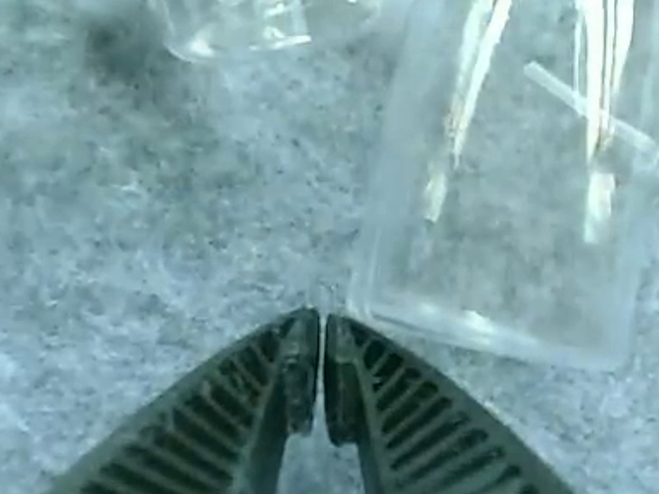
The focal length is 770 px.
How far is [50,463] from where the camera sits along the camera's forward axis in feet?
0.449

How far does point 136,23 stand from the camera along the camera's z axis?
141 mm

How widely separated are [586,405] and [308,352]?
5.3 cm

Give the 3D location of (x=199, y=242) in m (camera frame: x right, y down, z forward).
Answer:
(-0.023, -0.001, 0.139)

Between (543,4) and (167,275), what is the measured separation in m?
0.085

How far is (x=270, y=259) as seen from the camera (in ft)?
0.454

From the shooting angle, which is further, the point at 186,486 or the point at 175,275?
the point at 175,275

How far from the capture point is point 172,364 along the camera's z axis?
138 mm

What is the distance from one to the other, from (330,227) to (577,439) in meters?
0.057

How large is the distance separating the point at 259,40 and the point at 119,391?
67mm

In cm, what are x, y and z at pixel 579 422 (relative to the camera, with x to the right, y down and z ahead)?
(4.4, 3.1, 13.6)

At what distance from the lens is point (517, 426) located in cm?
13.6

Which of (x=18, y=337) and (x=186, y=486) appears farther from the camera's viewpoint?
(x=18, y=337)

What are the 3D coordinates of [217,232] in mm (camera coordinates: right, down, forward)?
(-20, -3, 139)

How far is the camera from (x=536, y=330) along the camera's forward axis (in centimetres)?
13.7

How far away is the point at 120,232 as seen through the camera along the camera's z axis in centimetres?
13.9

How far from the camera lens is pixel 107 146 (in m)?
0.140

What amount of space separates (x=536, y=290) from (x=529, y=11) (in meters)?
0.052

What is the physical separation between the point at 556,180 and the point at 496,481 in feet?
0.213

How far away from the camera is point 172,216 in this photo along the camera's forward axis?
0.139 m

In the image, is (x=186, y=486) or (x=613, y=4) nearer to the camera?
(x=186, y=486)
